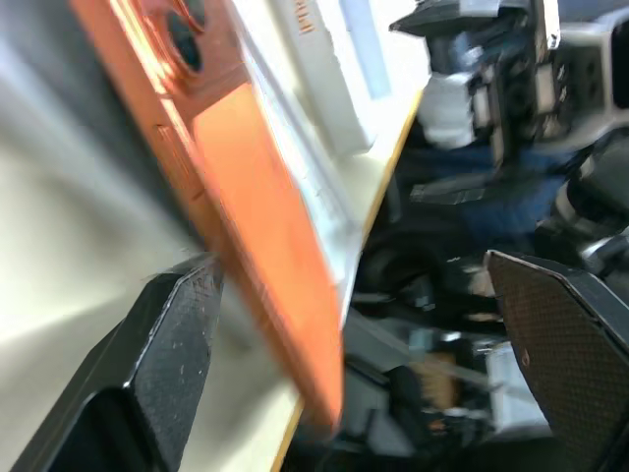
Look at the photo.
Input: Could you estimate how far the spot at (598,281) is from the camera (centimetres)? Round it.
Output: 7 centimetres.
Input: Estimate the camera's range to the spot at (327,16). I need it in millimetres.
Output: 203 millimetres.
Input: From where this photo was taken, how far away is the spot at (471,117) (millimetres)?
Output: 255 millimetres.
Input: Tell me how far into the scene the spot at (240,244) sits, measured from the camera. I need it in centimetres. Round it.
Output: 9 centimetres.
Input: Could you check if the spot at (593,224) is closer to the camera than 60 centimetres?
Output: Yes.
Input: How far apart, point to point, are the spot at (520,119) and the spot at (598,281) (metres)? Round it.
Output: 0.17 metres.
